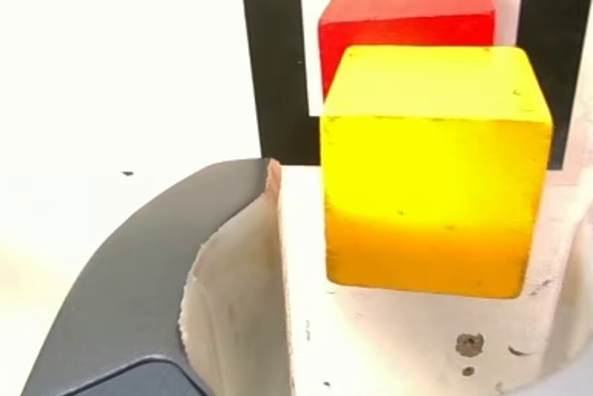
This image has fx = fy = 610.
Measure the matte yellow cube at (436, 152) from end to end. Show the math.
Actual size: about 5.4 cm
Edges: (436, 47), (436, 291)
Size in the image = 291 - 47 = 244 px
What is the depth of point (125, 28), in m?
0.196
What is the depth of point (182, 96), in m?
0.205
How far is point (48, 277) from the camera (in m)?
0.268
